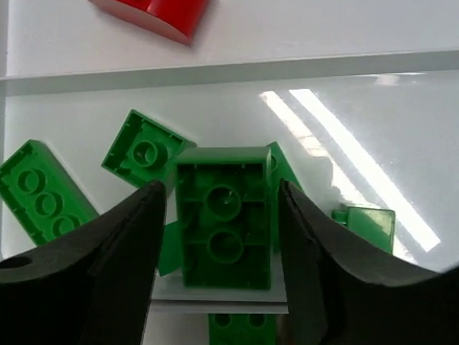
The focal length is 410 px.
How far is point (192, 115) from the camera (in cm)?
21.5
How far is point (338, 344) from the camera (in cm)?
6.4
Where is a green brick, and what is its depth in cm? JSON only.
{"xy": [34, 186], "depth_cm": 21.5}
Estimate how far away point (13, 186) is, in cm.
21.8
